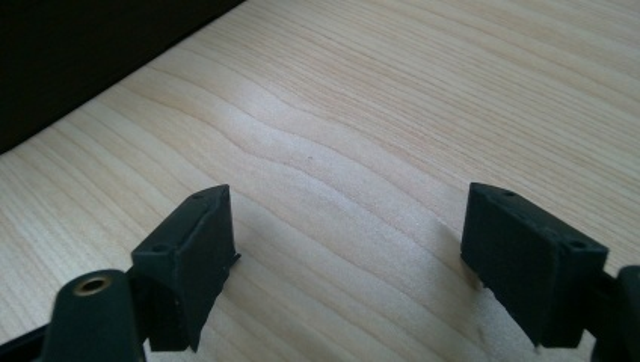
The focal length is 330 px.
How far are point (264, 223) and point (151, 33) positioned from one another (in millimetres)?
99

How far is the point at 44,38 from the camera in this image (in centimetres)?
11.1

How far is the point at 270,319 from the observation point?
0.306ft

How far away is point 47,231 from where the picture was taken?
107 millimetres

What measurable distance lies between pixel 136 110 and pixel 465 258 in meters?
0.134

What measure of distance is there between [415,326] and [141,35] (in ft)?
0.492

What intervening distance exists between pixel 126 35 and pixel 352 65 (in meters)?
0.094

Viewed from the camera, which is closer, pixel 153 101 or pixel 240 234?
pixel 240 234

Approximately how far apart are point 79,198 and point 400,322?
11.3 cm

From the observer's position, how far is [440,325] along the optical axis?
92 millimetres

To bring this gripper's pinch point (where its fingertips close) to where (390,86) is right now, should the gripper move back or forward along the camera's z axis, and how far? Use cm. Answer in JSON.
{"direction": "forward", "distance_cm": 2.6}

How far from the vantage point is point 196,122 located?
0.423 ft

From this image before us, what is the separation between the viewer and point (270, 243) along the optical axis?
10.4 centimetres

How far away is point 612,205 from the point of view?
0.361 ft

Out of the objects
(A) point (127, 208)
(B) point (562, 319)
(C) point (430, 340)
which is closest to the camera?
(B) point (562, 319)

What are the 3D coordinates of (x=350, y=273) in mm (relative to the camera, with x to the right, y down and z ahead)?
(10, 28, 99)

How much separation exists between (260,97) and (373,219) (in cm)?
6.9

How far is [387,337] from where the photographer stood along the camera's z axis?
0.298 feet

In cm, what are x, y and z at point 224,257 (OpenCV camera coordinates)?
(-2.4, 1.9, 8.4)

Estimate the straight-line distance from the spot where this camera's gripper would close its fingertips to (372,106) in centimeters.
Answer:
4.4

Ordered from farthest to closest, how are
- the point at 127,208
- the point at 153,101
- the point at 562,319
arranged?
the point at 153,101
the point at 127,208
the point at 562,319

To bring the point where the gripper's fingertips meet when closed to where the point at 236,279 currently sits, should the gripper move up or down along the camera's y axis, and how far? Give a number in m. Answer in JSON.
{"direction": "down", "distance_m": 0.023}

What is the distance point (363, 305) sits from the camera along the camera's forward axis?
9.5 cm

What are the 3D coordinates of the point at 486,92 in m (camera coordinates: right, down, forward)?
(0.070, -0.037, 0.136)

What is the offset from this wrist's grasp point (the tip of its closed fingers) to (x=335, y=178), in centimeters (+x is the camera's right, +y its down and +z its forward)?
(-0.3, -0.7, 0.3)

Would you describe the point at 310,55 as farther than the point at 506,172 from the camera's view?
Yes
